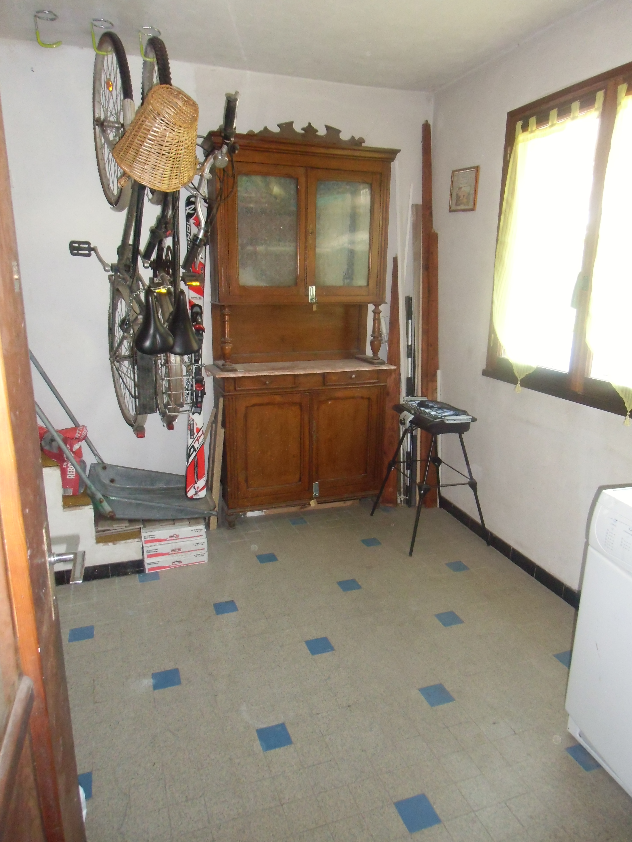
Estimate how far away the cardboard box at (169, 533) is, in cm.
308.3
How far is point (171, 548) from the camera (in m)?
3.06
